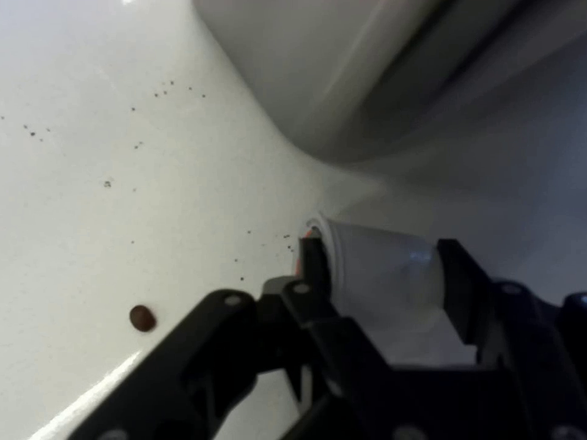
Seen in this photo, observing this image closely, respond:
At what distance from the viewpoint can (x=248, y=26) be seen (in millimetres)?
149

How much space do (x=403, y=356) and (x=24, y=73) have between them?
19.4 centimetres

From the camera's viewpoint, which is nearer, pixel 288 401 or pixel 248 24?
pixel 248 24

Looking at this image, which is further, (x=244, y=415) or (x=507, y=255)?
(x=507, y=255)

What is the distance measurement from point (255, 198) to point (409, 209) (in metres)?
0.069

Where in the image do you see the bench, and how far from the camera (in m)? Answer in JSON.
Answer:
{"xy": [53, 256], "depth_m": 0.172}

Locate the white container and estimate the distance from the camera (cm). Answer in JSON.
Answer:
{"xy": [384, 255], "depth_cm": 15.5}

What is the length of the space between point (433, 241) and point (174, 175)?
11.7cm

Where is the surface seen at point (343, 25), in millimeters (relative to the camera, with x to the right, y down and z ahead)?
(12, -45, 104)

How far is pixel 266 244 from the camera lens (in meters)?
0.188

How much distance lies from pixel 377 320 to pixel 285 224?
0.188 feet

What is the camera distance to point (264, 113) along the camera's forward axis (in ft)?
0.627

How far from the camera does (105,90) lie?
180 millimetres

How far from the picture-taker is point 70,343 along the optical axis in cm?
17.1

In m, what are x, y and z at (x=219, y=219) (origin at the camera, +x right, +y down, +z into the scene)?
(-0.031, 0.000, 0.185)

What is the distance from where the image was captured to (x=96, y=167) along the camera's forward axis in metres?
0.177

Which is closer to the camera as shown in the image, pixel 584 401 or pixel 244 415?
pixel 584 401

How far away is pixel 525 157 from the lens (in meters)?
0.214

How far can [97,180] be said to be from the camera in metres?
0.177
